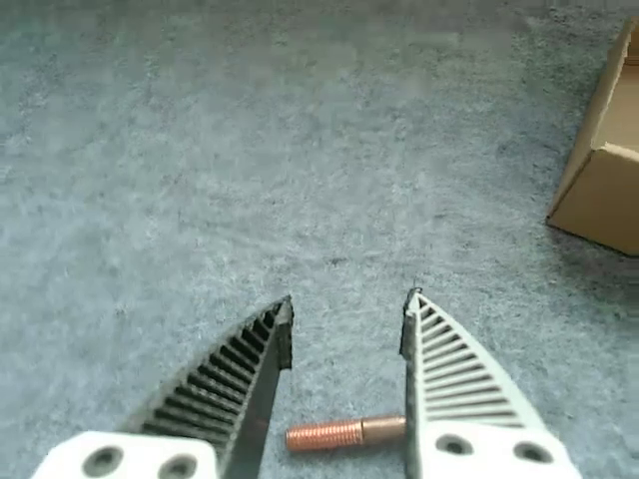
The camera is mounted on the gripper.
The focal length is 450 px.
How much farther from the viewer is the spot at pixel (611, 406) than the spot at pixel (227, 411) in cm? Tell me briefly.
Around 8.8 centimeters, I think.
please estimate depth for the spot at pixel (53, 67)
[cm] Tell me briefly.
Somewhere near 33.7 centimeters.
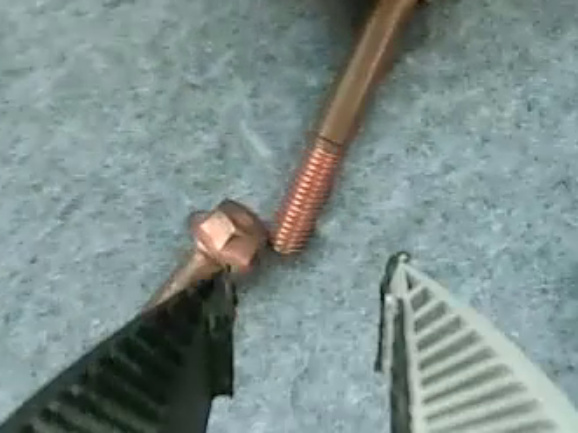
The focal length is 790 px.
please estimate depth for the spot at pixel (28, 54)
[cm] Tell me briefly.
Somewhere near 19.5 centimeters.
